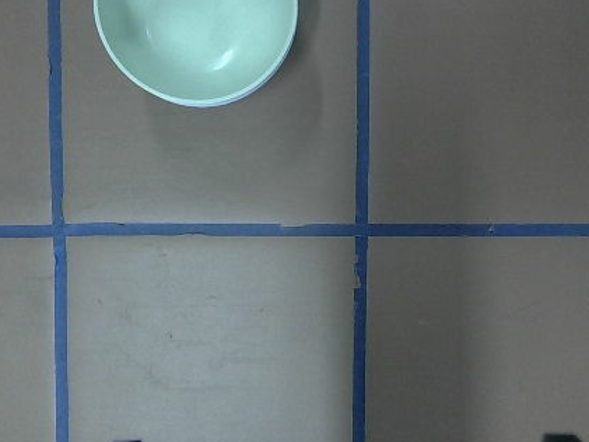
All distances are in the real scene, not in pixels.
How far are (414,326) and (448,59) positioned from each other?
0.212 m

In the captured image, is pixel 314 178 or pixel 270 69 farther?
pixel 314 178

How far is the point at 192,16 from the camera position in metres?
0.496

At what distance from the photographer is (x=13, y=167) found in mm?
514

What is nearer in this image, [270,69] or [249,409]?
[270,69]

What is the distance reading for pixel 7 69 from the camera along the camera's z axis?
509 millimetres

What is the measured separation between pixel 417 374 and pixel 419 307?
0.179ft

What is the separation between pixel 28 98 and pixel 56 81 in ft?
0.085

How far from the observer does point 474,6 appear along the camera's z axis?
0.503 m

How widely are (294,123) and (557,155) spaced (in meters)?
0.207

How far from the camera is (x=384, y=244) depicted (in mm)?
516

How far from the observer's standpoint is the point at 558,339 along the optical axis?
52.0 cm

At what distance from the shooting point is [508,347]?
52.1 cm

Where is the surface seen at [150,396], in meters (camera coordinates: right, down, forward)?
(-0.117, 0.143, 0.526)

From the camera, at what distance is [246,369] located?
1.718 ft

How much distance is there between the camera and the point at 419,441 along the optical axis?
1.727ft

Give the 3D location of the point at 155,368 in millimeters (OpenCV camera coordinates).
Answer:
(-112, 119, 524)

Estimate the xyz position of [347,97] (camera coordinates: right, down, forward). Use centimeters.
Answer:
(4.2, -9.7, 50.9)

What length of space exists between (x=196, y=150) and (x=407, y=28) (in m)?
0.190

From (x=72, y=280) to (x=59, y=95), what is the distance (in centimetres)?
14.7
